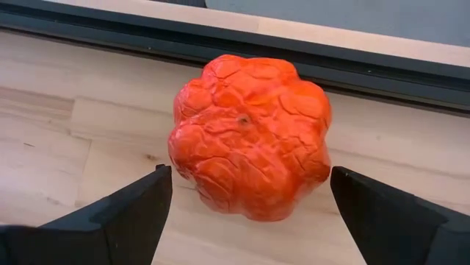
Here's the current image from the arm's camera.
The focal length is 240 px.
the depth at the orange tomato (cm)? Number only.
9.4
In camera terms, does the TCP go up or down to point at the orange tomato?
up
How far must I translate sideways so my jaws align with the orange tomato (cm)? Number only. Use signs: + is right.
-0.5
